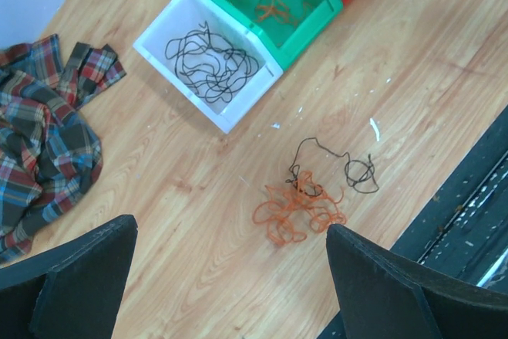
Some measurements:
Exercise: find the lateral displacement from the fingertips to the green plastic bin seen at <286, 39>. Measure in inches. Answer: right: 3.0
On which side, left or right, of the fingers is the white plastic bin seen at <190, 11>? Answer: left
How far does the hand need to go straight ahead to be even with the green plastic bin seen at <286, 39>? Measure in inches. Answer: 16.1
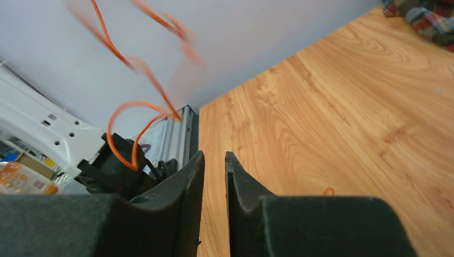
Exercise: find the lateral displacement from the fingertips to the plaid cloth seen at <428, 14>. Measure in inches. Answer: right: 11.9
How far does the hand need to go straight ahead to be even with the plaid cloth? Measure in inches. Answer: 10.3
